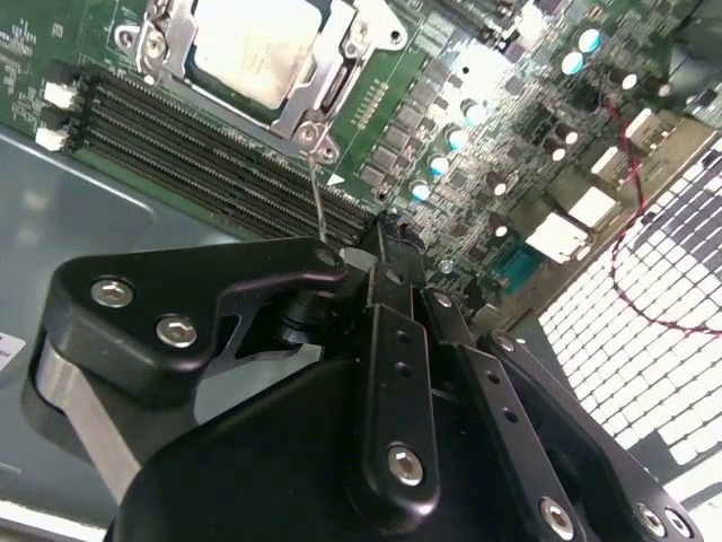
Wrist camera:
Question: How much distance separates the camera from the spot at 476,326?
A. 41.3 cm
B. 22.5 cm
C. 75.7 cm
Answer: B

Question: Which has the larger depth value, the spot at 270,484 or the spot at 120,228?
A. the spot at 120,228
B. the spot at 270,484
Answer: A

Question: what's the real distance the spot at 345,199 to the spot at 120,228
A. 4.7 cm
B. 2.2 cm
C. 10.1 cm
Answer: C

